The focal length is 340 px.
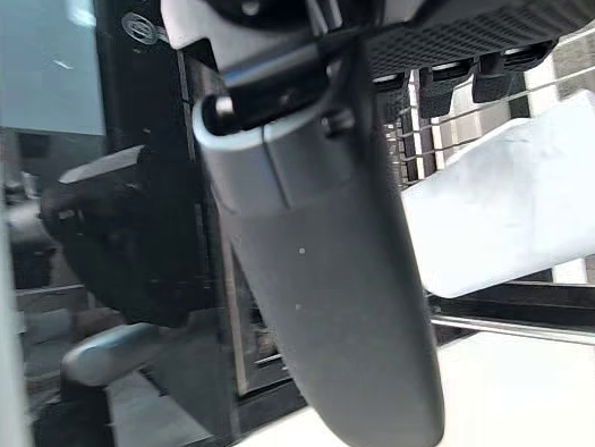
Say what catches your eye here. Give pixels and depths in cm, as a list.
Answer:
- cup (527,200): 14.2 cm

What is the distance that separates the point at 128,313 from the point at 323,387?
166 mm

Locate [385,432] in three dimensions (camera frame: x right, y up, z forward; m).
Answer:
(0.019, -0.046, 0.075)

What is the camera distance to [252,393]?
25.6 centimetres

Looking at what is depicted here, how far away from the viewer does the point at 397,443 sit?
0.077 meters

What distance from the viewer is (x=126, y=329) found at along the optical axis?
0.195 m

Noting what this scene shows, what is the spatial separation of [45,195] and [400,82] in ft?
0.576

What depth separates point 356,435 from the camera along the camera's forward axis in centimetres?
7.7

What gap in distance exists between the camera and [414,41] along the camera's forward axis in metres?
0.061

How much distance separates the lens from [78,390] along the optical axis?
0.574ft

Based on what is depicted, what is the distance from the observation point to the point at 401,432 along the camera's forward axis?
0.075 metres

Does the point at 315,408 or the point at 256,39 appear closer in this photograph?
the point at 256,39

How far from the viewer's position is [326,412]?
7.4 cm

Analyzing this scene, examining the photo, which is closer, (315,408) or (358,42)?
(358,42)

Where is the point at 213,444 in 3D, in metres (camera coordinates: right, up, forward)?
(-0.057, -0.149, 0.229)

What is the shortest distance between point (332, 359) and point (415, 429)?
2.8cm

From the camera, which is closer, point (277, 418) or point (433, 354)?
point (433, 354)

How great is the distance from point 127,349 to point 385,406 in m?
0.174
